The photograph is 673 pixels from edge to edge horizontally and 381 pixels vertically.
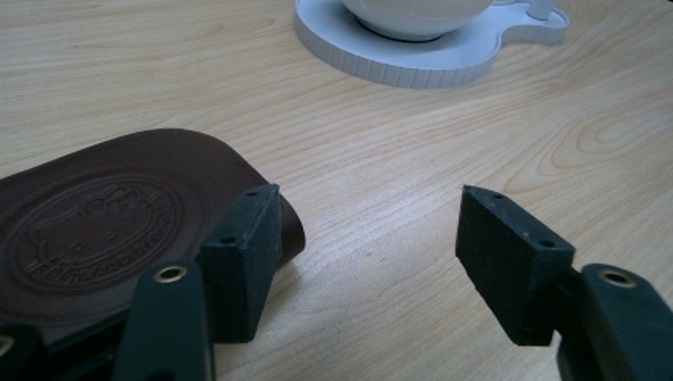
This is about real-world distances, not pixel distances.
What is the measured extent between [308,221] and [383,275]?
4.1cm

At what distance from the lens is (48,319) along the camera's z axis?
0.293 feet

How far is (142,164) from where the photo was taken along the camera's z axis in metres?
0.130

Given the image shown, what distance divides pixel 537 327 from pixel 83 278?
11.7cm

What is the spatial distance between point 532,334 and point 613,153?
0.209 metres

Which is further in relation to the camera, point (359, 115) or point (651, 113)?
point (651, 113)

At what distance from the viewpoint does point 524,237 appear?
2.83 inches

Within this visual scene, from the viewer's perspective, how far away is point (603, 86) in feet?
0.911

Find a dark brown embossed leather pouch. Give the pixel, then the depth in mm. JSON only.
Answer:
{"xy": [102, 223], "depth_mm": 110}

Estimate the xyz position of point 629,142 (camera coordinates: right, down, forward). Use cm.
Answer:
(19.8, -3.3, 23.1)

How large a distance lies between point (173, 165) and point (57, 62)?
0.502 feet

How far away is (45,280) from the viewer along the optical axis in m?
0.095

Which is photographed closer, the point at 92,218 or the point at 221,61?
the point at 92,218

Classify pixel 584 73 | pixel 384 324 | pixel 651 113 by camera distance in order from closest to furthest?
pixel 384 324 → pixel 651 113 → pixel 584 73

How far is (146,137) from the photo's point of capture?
141mm

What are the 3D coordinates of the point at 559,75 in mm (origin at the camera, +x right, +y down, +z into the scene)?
(183, -95, 280)

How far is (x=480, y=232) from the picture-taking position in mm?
89

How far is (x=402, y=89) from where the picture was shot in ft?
0.781
